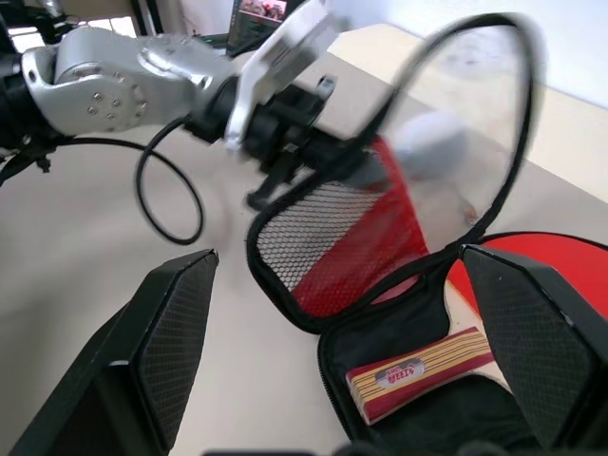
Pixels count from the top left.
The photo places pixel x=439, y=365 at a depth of 25cm.
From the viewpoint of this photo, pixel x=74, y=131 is 25cm away.
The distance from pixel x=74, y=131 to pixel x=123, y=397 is 24cm.
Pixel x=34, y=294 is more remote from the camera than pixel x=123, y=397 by 26cm.
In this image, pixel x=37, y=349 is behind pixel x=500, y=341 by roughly 20cm.
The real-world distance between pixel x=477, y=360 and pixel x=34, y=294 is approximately 36cm.
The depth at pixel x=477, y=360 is 25cm.
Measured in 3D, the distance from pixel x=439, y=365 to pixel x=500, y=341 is 18cm.
